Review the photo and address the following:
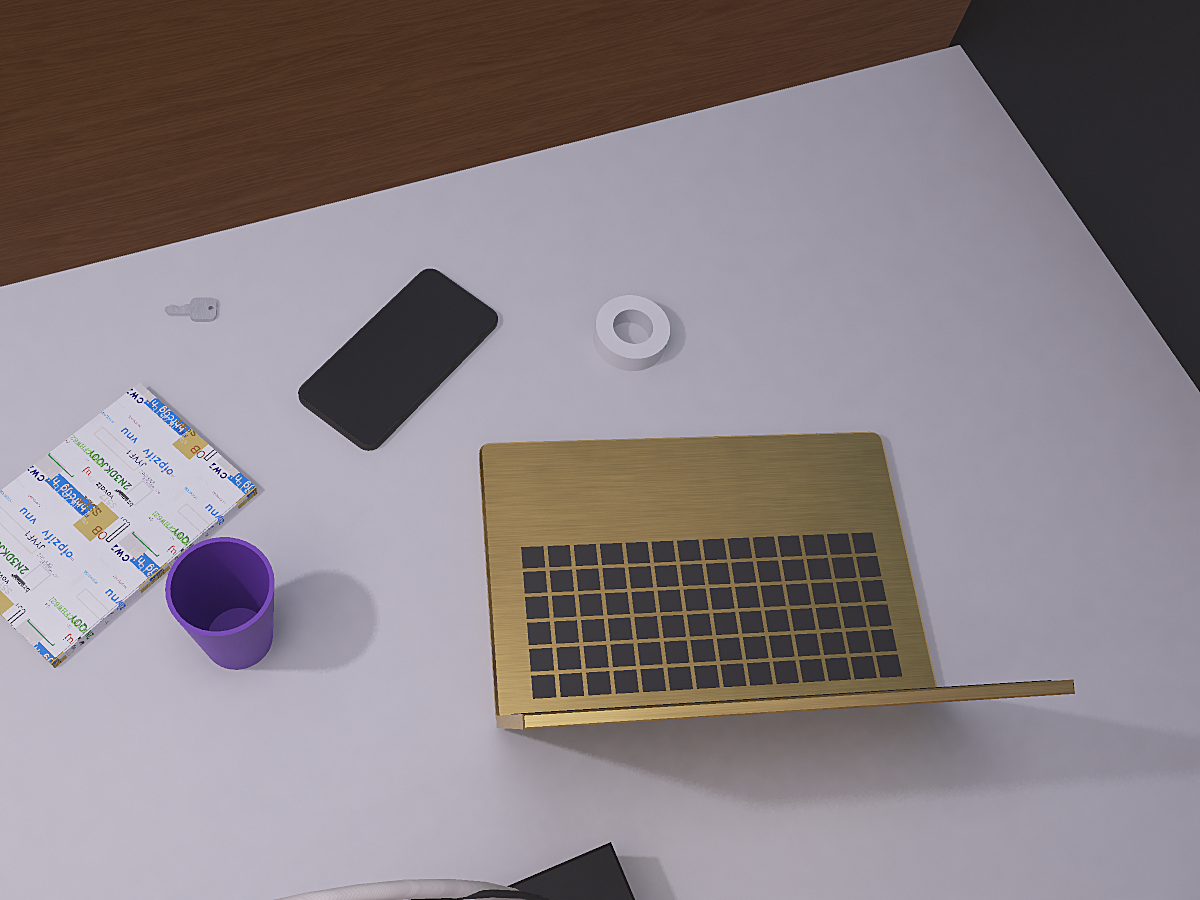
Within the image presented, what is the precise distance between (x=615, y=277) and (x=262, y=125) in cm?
106.3

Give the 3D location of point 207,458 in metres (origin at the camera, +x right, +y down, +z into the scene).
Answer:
(-0.281, 0.006, 0.934)

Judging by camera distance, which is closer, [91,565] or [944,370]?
[91,565]

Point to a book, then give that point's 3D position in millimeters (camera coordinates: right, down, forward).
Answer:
[107, 520], at (-341, 49, 903)

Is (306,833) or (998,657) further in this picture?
(998,657)

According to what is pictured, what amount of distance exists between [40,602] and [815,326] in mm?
619

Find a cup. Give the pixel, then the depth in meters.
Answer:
(224, 600), 0.879 meters

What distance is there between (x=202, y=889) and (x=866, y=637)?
0.48 metres

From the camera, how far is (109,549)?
0.89m

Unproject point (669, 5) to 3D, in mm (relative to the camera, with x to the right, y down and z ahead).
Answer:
(115, -734, 2152)

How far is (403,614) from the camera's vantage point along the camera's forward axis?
0.91 metres

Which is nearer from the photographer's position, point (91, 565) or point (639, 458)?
point (91, 565)

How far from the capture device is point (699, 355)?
40.98 inches

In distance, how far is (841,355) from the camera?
1.06m

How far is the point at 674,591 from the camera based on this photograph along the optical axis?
931 millimetres

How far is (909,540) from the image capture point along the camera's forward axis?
98.9 centimetres

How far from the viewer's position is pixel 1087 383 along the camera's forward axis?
1077 millimetres

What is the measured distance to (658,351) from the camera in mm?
1015

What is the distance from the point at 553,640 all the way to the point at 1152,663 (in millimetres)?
448
